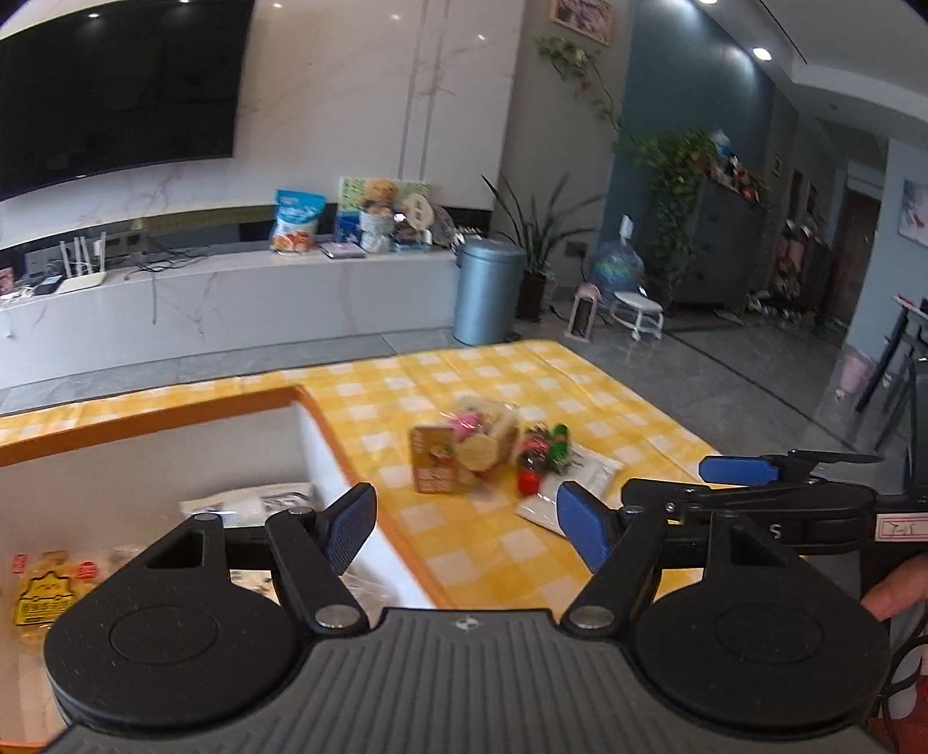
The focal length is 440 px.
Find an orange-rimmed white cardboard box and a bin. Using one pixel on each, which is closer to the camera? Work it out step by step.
Orange-rimmed white cardboard box: pixel (149, 467), depth ≈ 23.8 cm
Bin: pixel (491, 265), depth ≈ 153.7 cm
Comparison: 23.8 < 153.7
Closer to the camera: orange-rimmed white cardboard box
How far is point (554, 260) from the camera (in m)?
2.277
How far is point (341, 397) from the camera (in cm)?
48.7
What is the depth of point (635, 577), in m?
0.069
